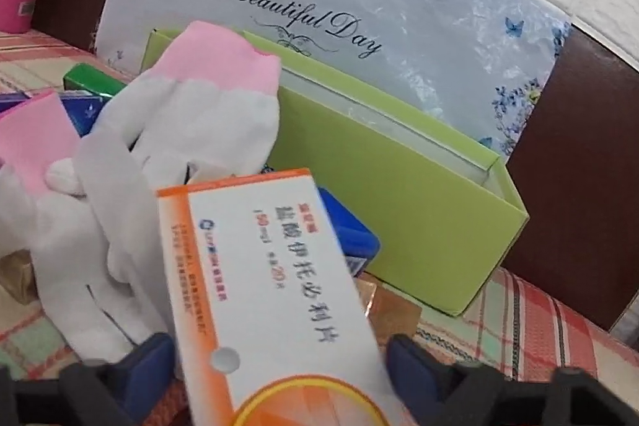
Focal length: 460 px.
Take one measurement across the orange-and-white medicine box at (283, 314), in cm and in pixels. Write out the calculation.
Real span ≈ 5.7 cm
Endpoints: (177, 337), (357, 299)
Span in the image = √((357 − 177)² + (337 − 299)²) = 184 px
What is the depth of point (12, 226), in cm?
16.4
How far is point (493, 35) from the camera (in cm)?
36.1
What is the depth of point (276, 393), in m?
0.12
